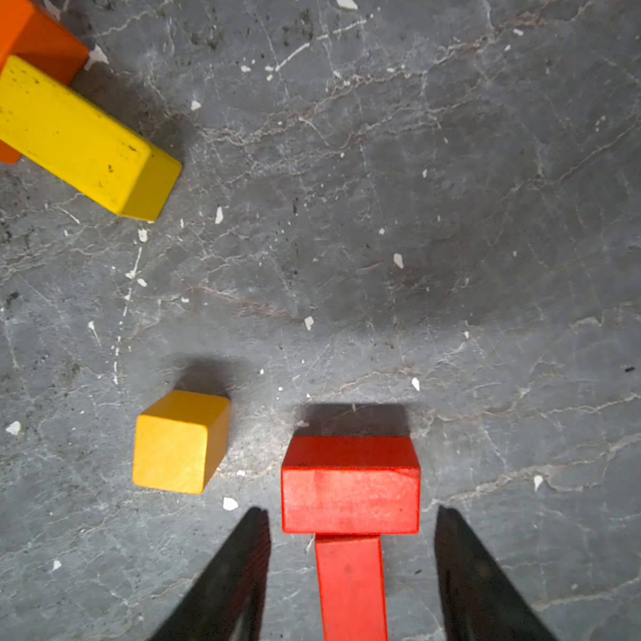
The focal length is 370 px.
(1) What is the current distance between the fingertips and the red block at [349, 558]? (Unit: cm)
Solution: The distance from the fingertips to the red block at [349, 558] is 8.2 cm.
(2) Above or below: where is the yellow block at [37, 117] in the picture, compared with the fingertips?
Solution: The yellow block at [37, 117] appears above the fingertips in the picture.
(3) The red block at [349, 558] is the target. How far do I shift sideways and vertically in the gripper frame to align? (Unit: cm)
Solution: The in-plane displacement from the gripper axis to the red block at [349, 558] amounts to 0.6 cm left and 7.3 cm down.
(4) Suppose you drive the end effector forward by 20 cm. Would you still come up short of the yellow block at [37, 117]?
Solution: No.
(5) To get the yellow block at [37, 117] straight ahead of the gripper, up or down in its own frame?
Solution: To aim directly at the yellow block at [37, 117], the end effector must shift, in its own frame, up.
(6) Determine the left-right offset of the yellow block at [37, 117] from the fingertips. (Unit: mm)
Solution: The horizontal offset in the image from the tool tip to the yellow block at [37, 117] is 121 mm left.
